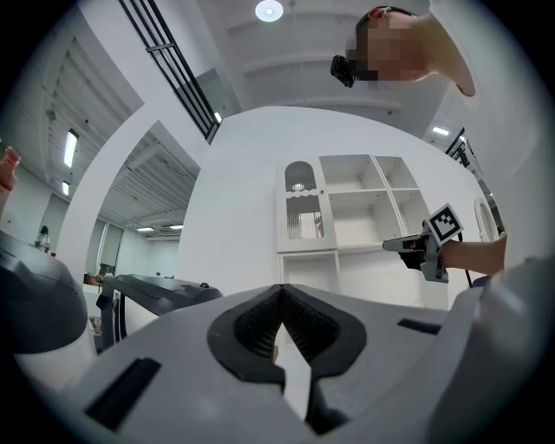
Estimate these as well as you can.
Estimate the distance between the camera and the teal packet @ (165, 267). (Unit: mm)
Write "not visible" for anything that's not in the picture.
not visible
Can the camera see the door right now?
yes
Estimate the true distance between the surface at (317, 258) and the surface at (208, 250). (Unit: mm)
870 mm
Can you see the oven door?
no
